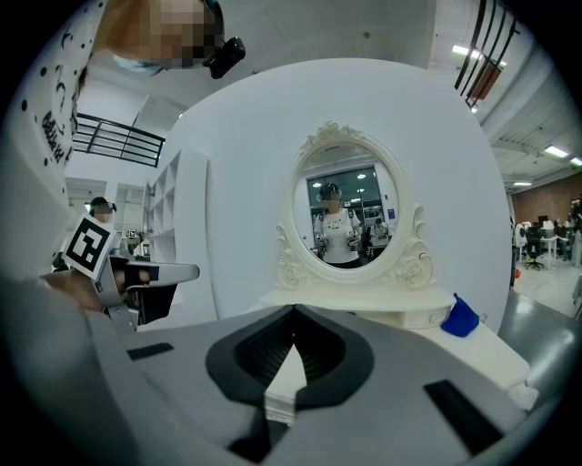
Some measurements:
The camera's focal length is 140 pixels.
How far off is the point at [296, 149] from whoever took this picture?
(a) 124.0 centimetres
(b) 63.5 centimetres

(b)

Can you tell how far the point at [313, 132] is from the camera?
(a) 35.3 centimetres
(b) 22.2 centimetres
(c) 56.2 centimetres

(c)

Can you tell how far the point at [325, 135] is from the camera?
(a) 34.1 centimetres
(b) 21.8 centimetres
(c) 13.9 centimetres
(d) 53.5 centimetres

(d)

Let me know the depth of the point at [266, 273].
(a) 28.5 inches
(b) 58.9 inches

(a)

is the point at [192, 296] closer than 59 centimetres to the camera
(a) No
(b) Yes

(a)

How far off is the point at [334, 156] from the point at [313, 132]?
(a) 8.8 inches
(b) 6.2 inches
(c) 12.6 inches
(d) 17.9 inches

(b)

